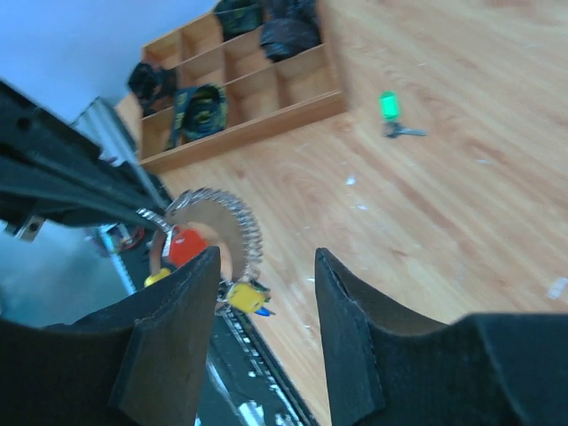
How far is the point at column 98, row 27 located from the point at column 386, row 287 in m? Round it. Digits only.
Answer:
0.69
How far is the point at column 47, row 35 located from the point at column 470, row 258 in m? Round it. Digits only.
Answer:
0.77
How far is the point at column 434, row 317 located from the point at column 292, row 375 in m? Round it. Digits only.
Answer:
0.18
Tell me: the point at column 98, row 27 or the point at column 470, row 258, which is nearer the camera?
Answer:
point at column 470, row 258
